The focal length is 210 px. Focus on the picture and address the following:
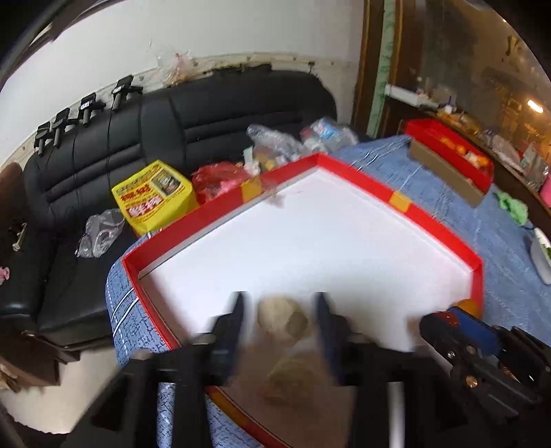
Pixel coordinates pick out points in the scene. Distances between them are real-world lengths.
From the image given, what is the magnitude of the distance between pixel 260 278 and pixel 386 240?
13.7cm

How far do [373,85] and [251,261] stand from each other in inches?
57.52

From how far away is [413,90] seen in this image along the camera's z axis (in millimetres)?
768

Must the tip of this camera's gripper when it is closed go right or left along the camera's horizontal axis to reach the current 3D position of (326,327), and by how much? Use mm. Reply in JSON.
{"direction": "right", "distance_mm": 22}

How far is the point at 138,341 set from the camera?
12.1cm

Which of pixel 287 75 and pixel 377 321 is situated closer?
pixel 377 321

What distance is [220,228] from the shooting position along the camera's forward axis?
0.630 ft

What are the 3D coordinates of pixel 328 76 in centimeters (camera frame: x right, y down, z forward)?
(35.0, -113.9, 106.9)

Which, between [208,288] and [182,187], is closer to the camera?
[208,288]

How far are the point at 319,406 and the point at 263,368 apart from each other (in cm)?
4.5

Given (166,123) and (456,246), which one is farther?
(166,123)

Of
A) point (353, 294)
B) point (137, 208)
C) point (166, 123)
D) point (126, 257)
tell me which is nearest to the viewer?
point (126, 257)

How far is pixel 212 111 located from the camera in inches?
31.63

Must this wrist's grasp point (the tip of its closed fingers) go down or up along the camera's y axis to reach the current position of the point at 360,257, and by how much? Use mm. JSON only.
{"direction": "up", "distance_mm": 23}

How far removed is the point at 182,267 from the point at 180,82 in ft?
3.453

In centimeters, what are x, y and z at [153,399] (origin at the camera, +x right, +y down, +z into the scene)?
(-4.2, 5.2, 4.8)

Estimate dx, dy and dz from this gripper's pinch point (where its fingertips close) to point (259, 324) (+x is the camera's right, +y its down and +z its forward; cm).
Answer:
(-1.1, 1.7, 0.0)

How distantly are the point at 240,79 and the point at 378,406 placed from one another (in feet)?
3.803

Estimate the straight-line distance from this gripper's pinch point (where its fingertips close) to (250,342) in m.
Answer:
0.035

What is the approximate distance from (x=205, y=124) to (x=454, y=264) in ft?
3.287

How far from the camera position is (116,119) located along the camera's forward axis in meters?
0.606

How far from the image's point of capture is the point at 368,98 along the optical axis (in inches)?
41.04

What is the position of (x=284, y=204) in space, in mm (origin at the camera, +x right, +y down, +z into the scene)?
(8, -43, 223)

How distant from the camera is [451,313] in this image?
107 mm

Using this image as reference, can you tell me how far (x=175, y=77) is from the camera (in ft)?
2.233

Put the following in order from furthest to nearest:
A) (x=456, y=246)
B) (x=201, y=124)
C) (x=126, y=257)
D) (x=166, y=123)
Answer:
1. (x=201, y=124)
2. (x=166, y=123)
3. (x=456, y=246)
4. (x=126, y=257)

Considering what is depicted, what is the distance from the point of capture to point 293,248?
18.6 centimetres
